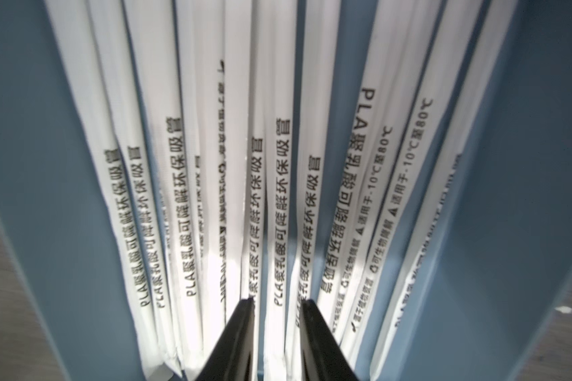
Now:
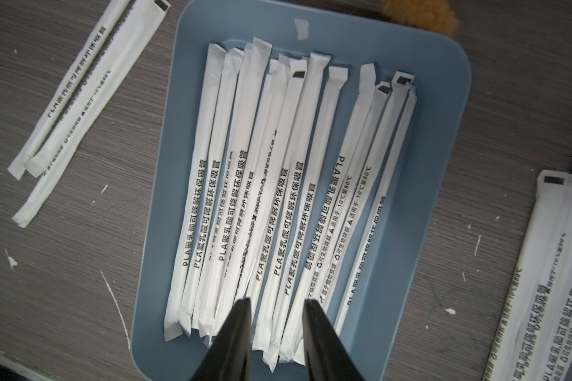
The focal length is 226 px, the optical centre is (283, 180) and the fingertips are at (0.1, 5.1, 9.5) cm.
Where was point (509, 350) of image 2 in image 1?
out of view
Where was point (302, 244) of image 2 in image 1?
[312, 259]
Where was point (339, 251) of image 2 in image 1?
[377, 260]
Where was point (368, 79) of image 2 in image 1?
out of view
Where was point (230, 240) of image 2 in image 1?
[196, 267]
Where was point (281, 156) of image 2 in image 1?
[245, 113]
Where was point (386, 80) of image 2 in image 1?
out of view
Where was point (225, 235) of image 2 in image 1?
[186, 262]
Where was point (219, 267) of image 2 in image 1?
[191, 305]
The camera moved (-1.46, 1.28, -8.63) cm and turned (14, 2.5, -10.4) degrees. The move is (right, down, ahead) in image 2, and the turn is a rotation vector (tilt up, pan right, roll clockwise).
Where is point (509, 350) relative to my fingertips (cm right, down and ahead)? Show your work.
Same point in image 1: out of view, so can't triangulate
Depth by eye ≈ 18.3 cm
Right of the camera ≈ 18.4 cm
Down from the camera ≈ 12.9 cm
Offset = (right, down, depth) - fingertips = (18.4, 12.9, 18.3) - (0.1, 5.1, 9.5) = (18.3, 7.8, 8.8) cm
Is that point where the fingertips would close? no
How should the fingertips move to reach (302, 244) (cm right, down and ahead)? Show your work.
Same point in image 1: (312, 259)
Lens distortion: small
Without the rotation = (312, 259) rotated by (-14, -2.5, 10.4) degrees = (283, 331)
Disparity in y = 331 - 244 = 87 px
Pixels from centre = 331 - 180 = 151 px
Depth = (focal length * move down - pixels from centre * move ahead) / disparity = (226 * 1.28 - 151 * (-8.63)) / 87 = (289.28 - (-1303.13)) / 87 = 1592.41 / 87 = 18.3 cm
Right of the camera ≈ 1.5 cm
Down from the camera ≈ 4.9 cm
Offset = (right, down, depth) - fingertips = (1.5, 4.9, 18.3) - (0.1, 5.1, 9.5) = (1.4, -0.2, 8.8) cm
Is that point where the fingertips would close? no
